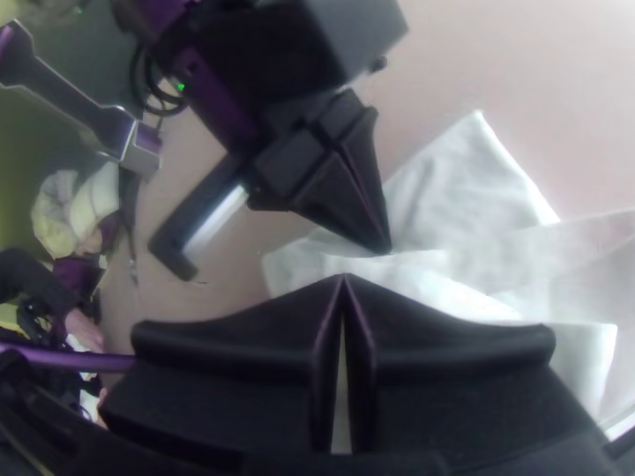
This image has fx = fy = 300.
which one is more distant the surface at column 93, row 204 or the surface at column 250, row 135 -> The surface at column 93, row 204.
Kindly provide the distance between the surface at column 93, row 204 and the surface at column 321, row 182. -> 2190 mm.
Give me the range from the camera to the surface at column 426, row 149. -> 181 mm.
